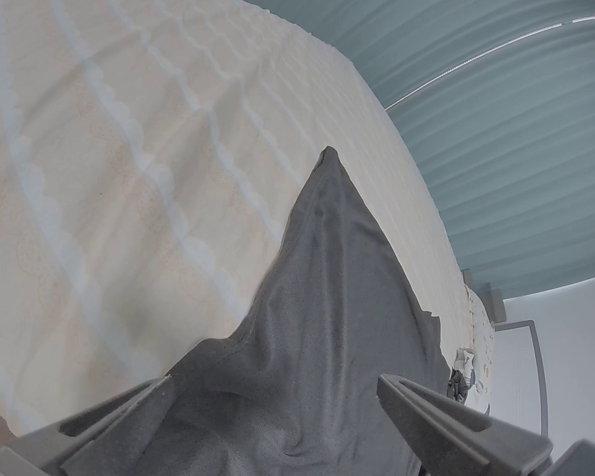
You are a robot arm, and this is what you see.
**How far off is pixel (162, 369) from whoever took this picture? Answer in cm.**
I'd estimate 9.8 cm.

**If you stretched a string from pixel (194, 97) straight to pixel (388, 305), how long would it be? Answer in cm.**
~34.9 cm

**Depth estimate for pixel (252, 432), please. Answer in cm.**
Estimated at 10.8 cm.

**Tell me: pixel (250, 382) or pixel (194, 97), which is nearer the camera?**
The closer one is pixel (250, 382).

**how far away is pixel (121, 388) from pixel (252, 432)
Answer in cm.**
I'd say 8.7 cm.

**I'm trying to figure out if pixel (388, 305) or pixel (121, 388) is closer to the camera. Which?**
Pixel (121, 388), by the look of it.

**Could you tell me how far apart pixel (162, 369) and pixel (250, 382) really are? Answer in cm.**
Looks like 5.8 cm.

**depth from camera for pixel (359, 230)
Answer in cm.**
About 29.9 cm.

